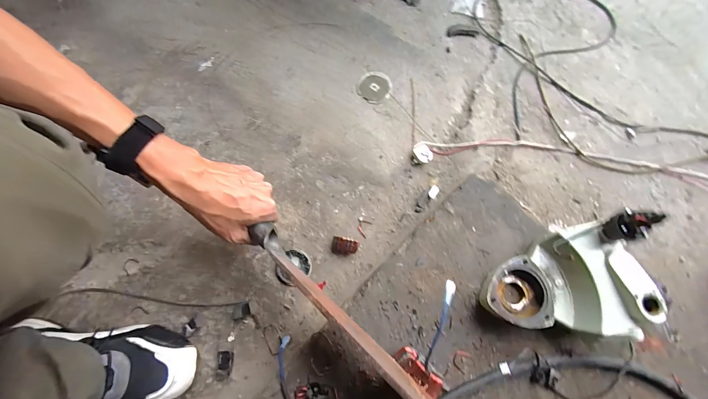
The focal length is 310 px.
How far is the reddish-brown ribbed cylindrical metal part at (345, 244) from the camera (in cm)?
46.2
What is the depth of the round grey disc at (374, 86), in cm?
51.7
